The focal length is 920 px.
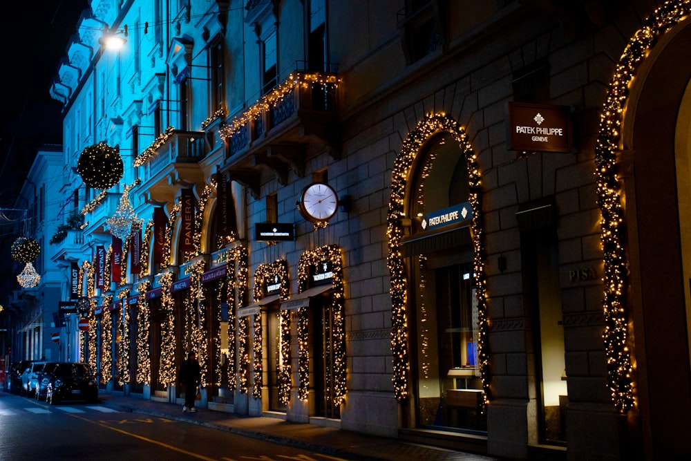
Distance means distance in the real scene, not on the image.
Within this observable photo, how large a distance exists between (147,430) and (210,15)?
14.9 metres

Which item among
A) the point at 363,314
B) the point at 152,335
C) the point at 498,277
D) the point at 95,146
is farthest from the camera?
the point at 152,335

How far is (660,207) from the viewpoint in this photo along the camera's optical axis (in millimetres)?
13148

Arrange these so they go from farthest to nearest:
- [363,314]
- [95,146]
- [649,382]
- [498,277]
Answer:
1. [95,146]
2. [363,314]
3. [498,277]
4. [649,382]

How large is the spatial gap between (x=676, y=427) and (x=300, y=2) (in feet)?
50.6

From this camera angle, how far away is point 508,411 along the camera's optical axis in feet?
48.8

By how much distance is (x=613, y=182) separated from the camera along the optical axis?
13.0m

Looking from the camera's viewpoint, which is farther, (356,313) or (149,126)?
(149,126)

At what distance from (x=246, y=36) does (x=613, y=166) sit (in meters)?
17.2

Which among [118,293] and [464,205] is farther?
[118,293]

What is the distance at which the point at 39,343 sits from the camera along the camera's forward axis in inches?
2783

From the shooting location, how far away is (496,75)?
15750 mm

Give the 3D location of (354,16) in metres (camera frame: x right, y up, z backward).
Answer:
(0.20, 4.87, -21.06)

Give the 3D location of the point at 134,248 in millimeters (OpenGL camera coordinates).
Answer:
(-9257, -788, -40500)

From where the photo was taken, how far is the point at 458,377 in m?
17.1

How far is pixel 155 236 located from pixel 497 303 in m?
23.6

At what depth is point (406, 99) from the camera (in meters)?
18.7

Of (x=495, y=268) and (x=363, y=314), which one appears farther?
(x=363, y=314)

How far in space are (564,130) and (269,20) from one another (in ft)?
46.9

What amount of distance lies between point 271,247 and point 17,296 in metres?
59.2

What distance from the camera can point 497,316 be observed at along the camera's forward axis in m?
15.5

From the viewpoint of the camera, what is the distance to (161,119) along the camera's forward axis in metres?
37.3

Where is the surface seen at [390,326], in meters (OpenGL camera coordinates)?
(0.91, -1.96, -18.86)
